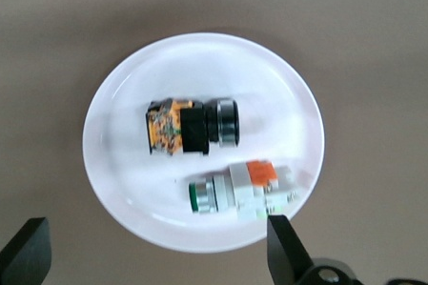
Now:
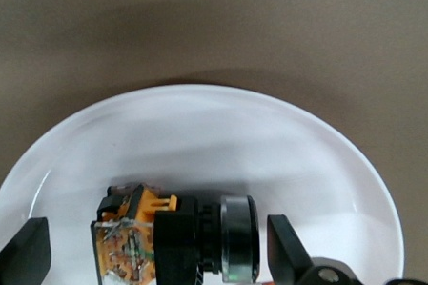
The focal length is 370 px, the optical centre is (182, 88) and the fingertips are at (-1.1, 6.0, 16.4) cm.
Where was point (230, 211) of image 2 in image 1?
[222, 108]
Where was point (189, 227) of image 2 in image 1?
[200, 115]
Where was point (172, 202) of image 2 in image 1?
[189, 103]
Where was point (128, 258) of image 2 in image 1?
[166, 134]
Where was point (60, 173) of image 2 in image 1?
[123, 95]
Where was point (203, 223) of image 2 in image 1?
[207, 113]
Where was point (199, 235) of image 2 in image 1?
[205, 120]
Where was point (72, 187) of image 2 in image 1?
[130, 102]
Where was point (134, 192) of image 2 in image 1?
[167, 101]
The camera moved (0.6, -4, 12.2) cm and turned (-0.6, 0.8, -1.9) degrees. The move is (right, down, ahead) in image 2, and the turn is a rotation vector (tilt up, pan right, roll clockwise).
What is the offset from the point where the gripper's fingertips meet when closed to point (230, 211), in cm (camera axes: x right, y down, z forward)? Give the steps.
Match in image 1: (222, 108)
Lens distortion: small
With the camera's turn undone = (222, 108) rotated by (0.6, -0.8, 1.9) degrees = (216, 105)
Disparity in y = 105 − 211 = -106 px
Pixels from centre = 105 − 88 = 17 px
Depth = (focal length × move down − pixels from centre × move ahead) ÷ disparity = (370 × (-4) − 17 × 12.2) ÷ (-106) = (-1480 − 207.4) ÷ (-106) = -1687.4 ÷ (-106) = 15.9 cm
Right of the camera = (x − centre x) × depth ÷ focal length = (230 − 182) × 15.9 ÷ 370 = 2.1 cm
Down from the camera = (y − centre y) × depth ÷ focal length = (211 − 88) × 15.9 ÷ 370 = 5.3 cm
From the fingertips = (right, down, depth) − fingertips = (2.1, 5.3, 15.9) − (-1.1, 6.0, 16.4) = (3.2, -0.7, -0.5) cm
Between the fingers? maybe
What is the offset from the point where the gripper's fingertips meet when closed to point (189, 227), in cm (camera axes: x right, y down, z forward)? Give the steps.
Match in image 1: (200, 115)
Lens distortion: small
With the camera's turn undone = (200, 115) rotated by (0.6, -0.8, 1.9) degrees = (194, 112)
Disparity in y = 112 − 227 = -115 px
Pixels from centre = 112 − 88 = 24 px
Depth = (focal length × move down − pixels from centre × move ahead) ÷ disparity = (370 × (-4) − 24 × 12.2) ÷ (-115) = (-1480 − 292.8) ÷ (-115) = -1772.8 ÷ (-115) = 15.4 cm
Right of the camera = (x − centre x) × depth ÷ focal length = (189 − 182) × 15.4 ÷ 370 = 0.3 cm
Down from the camera = (y − centre y) × depth ÷ focal length = (227 − 88) × 15.4 ÷ 370 = 5.8 cm
From the fingertips = (right, down, depth) − fingertips = (0.3, 5.8, 15.4) − (-1.1, 6.0, 16.4) = (1.4, -0.2, -1.0) cm
Between the fingers? yes
